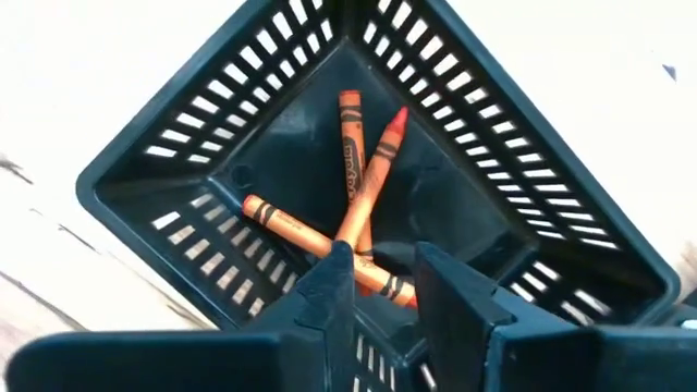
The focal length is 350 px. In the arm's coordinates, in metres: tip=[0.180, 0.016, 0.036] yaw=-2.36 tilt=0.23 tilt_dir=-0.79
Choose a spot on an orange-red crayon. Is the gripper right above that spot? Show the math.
Orange-red crayon: at (383, 283)
Spot straight below the gripper: (379, 224)
Offset right in the picture ~ 0.001 m
Offset up in the picture ~ -0.021 m
Picture right, in the arm's axes = (cos(yaw), sin(yaw)) = (cos(-2.36), sin(-2.36)) = (-0.710, -0.704)
Picture up, in the arm's axes = (-sin(yaw), cos(yaw)) = (0.704, -0.710)
Move = offset right * picture right + offset up * picture up = 0.001 * (-0.710, -0.704) + (-0.021) * (0.704, -0.710) = (-0.015, 0.014) m
Goal = tip + move = (0.180, 0.016) + (-0.015, 0.014) = (0.165, 0.030) m
Length of the move = sqrt((-0.015)**2 + 0.014**2) = 0.021 m
Lined up (within 0.02 m)? 0.021 >= 0.02, so no
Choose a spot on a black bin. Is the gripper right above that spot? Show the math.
Black bin: at (492, 194)
Spot straight below the gripper: (379, 224)
Offset right in the picture ~ 0.049 m
Offset up in the picture ~ 0.013 m
Picture right, in the arm's axes = (cos(yaw), sin(yaw)) = (cos(-2.36), sin(-2.36)) = (-0.710, -0.704)
Picture up, in the arm's axes = (-sin(yaw), cos(yaw)) = (0.704, -0.710)
Move = offset right * picture right + offset up * picture up = 0.049 * (-0.710, -0.704) + 0.013 * (0.704, -0.710) = (-0.026, -0.044) m
Goal = tip + move = (0.180, 0.016) + (-0.026, -0.044) = (0.154, -0.028) m
Length of the move = sqrt((-0.026)**2 + (-0.044)**2) = 0.051 m
Lined up (within 0.02 m)? 0.051 >= 0.02, so no
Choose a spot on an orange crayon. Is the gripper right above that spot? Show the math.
Orange crayon: at (350, 97)
Spot straight below the gripper: (379, 224)
Offset right in the picture ~ -0.014 m
Offset up in the picture ~ 0.053 m
Picture right, in the arm's axes = (cos(yaw), sin(yaw)) = (cos(-2.36), sin(-2.36)) = (-0.710, -0.704)
Picture up, in the arm's axes = (-sin(yaw), cos(yaw)) = (0.704, -0.710)
Move = offset right * picture right + offset up * picture up = -0.014 * (-0.710, -0.704) + 0.053 * (0.704, -0.710) = (0.047, -0.028) m
Goal = tip + move = (0.180, 0.016) + (0.047, -0.028) = (0.227, -0.012) m
Length of the move = sqrt(0.047**2 + (-0.028)**2) = 0.055 m
Lined up (within 0.02 m)? 0.055 >= 0.02, so no
